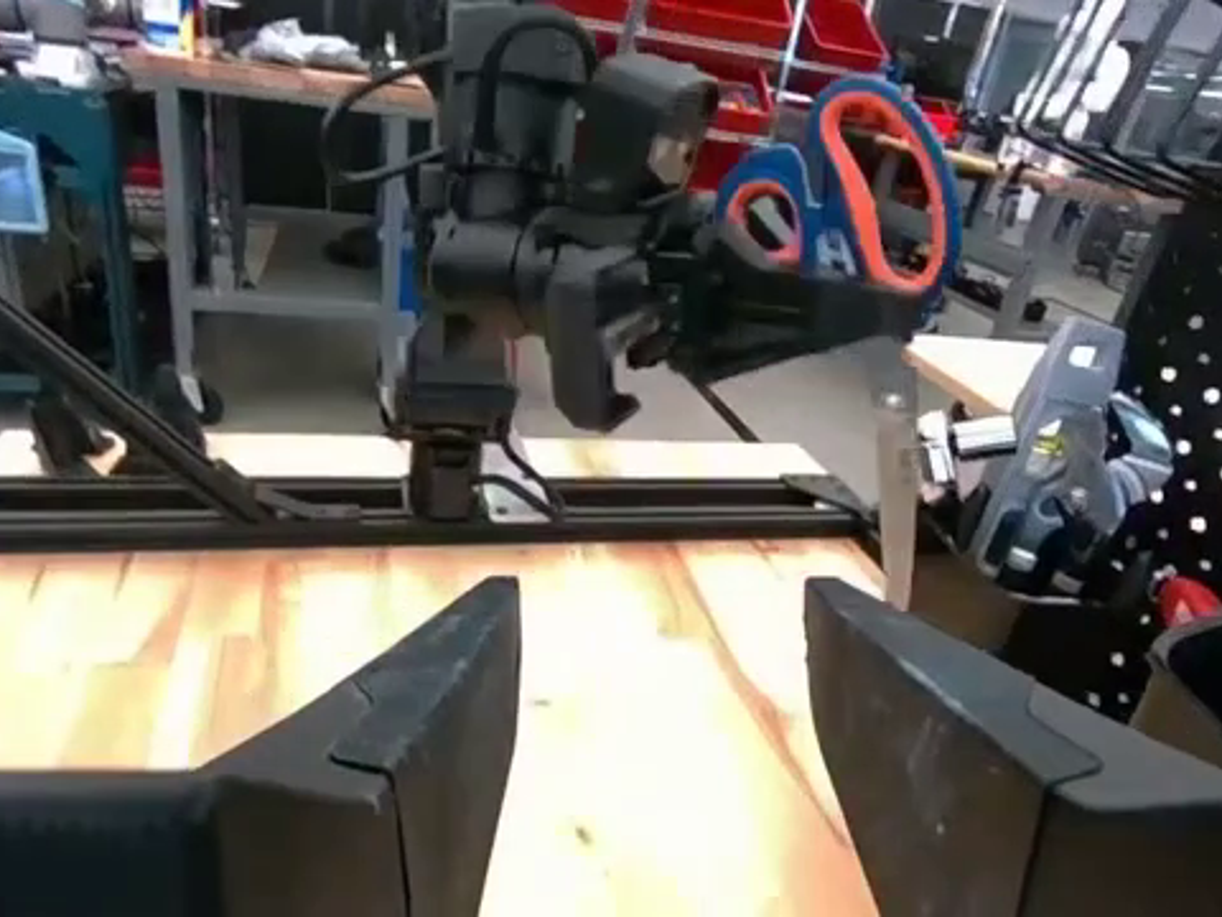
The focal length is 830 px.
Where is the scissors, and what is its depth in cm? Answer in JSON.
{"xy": [833, 245], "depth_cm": 28.8}
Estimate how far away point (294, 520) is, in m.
0.606
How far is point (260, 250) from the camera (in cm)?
282.9
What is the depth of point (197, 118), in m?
2.303
